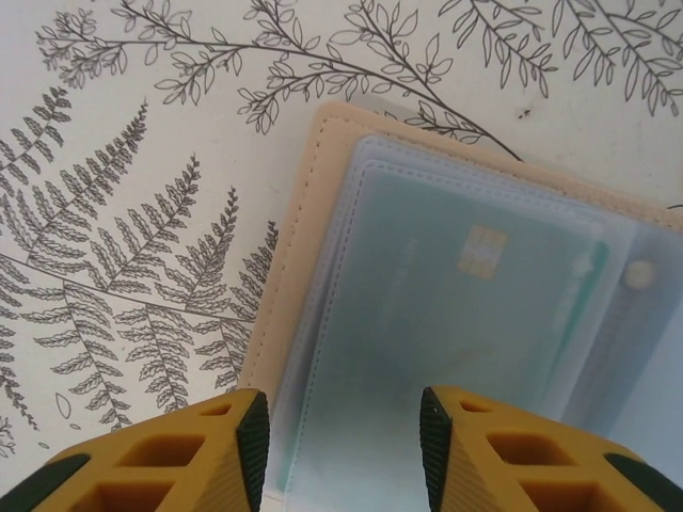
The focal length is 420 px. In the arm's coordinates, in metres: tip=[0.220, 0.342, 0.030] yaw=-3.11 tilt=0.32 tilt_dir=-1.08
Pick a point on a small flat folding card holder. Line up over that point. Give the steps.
Small flat folding card holder: pixel (331, 319)
Spot straight below the gripper: (354, 375)
Offset right in the image ≈ -0.006 m
Offset up in the image ≈ 0.015 m
Image right, in the arm's axes = (cos(yaw), sin(yaw)) = (cos(-3.11), sin(-3.11)) = (-1.000, -0.032)
Image up, in the arm's axes = (-sin(yaw), cos(yaw)) = (0.032, -1.000)
Move = offset right * image right + offset up * image up = -0.006 * (-1.000, -0.032) + 0.015 * (0.032, -1.000) = (0.006, -0.015) m
Goal = tip + move = (0.220, 0.342) + (0.006, -0.015) = (0.226, 0.327) m
Distance to move = sqrt(0.006^2 + (-0.015)^2) = 0.016 m
Lined up before the move (within 0.02 m)? 0.016 < 0.02, so yes
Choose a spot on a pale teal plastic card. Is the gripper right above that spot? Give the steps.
Pale teal plastic card: pixel (471, 319)
Spot straight below the gripper: (354, 375)
Offset right in the image ≈ 0.030 m
Offset up in the image ≈ 0.016 m
Image right, in the arm's axes = (cos(yaw), sin(yaw)) = (cos(-3.11), sin(-3.11)) = (-1.000, -0.032)
Image up, in the arm's axes = (-sin(yaw), cos(yaw)) = (0.032, -1.000)
Move = offset right * image right + offset up * image up = 0.030 * (-1.000, -0.032) + 0.016 * (0.032, -1.000) = (-0.029, -0.017) m
Goal = tip + move = (0.220, 0.342) + (-0.029, -0.017) = (0.191, 0.325) m
Distance to move = sqrt((-0.029)^2 + (-0.017)^2) = 0.034 m
Lined up (within 0.02 m)? 0.034 >= 0.02, so no
